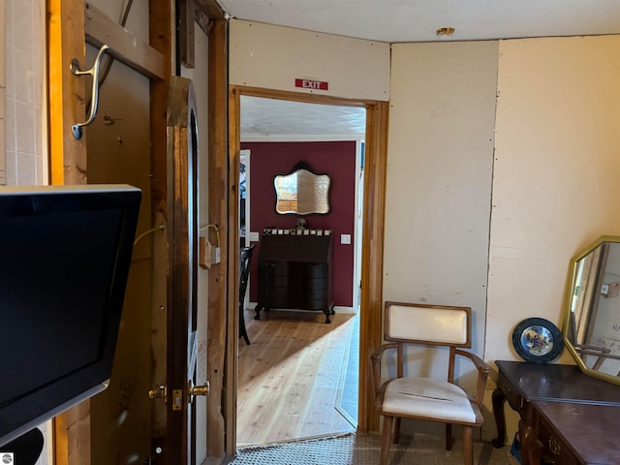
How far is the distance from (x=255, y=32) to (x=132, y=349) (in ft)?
5.49

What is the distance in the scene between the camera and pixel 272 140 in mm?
5590

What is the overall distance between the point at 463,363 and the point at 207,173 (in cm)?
182

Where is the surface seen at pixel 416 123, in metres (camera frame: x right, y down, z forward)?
(0.62, -0.64, 2.53)

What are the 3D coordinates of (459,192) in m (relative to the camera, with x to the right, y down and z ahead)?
(0.87, -0.23, 2.52)

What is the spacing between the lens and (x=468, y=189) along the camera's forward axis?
8.23 feet

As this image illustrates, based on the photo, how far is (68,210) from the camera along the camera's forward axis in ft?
2.09

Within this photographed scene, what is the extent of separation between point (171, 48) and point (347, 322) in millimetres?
4226

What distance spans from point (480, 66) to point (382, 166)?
2.53 feet

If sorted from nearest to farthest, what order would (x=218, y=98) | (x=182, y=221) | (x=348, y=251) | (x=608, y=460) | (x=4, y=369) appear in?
(x=4, y=369)
(x=182, y=221)
(x=608, y=460)
(x=218, y=98)
(x=348, y=251)

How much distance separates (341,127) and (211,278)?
313cm

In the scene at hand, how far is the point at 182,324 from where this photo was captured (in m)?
0.99

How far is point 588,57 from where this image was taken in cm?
235

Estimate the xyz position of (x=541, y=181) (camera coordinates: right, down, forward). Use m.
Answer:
(1.30, -0.29, 2.44)

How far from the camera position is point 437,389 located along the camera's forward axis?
225 cm

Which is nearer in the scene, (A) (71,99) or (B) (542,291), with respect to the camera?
(A) (71,99)

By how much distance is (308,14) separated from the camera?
2.12m

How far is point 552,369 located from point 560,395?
354 mm

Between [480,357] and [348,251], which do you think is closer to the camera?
[480,357]

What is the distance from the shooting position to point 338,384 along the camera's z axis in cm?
352

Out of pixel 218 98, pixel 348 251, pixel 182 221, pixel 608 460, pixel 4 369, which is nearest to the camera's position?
pixel 4 369

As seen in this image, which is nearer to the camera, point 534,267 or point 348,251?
point 534,267

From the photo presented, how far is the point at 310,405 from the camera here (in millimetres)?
3121
